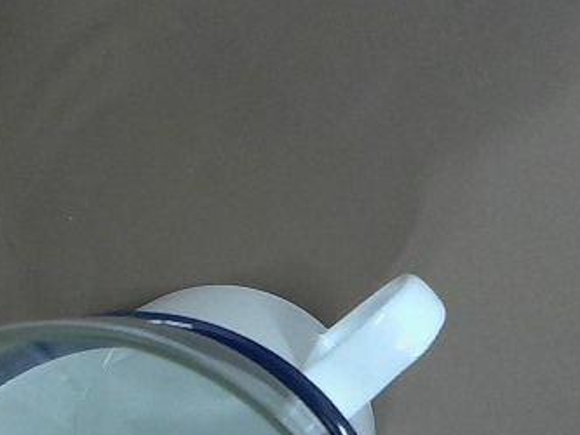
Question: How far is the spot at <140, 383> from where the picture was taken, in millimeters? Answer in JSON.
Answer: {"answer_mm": 185}

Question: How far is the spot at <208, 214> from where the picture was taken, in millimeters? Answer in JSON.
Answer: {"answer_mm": 266}

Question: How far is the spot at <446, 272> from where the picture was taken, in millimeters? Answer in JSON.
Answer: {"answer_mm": 257}

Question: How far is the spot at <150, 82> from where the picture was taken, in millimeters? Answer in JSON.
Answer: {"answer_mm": 266}

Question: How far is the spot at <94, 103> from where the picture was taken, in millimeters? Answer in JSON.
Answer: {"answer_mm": 269}

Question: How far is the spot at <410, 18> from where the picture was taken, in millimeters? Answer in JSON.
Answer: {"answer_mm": 255}

